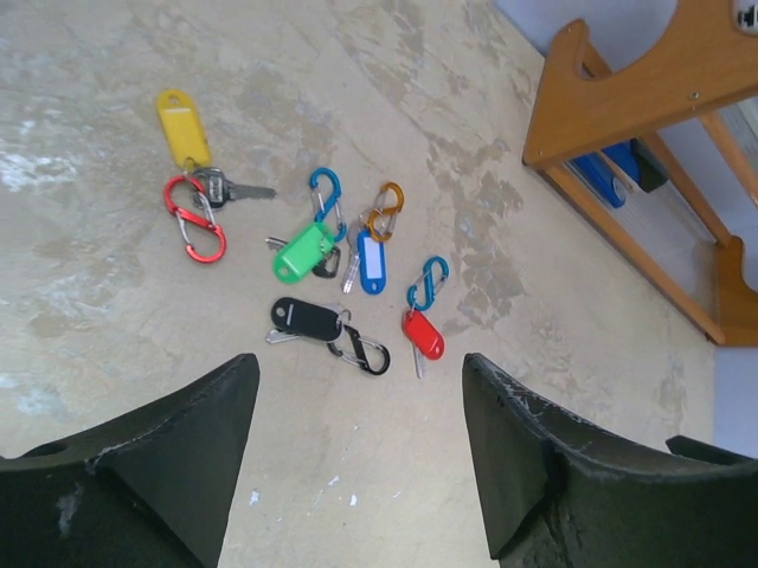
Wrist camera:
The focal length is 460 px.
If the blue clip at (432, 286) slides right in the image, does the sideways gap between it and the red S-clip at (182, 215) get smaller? No
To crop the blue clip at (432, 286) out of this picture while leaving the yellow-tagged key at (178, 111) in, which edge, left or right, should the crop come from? Right
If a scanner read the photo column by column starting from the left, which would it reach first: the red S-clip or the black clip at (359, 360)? The red S-clip
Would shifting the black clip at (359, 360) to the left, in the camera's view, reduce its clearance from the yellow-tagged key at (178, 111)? Yes
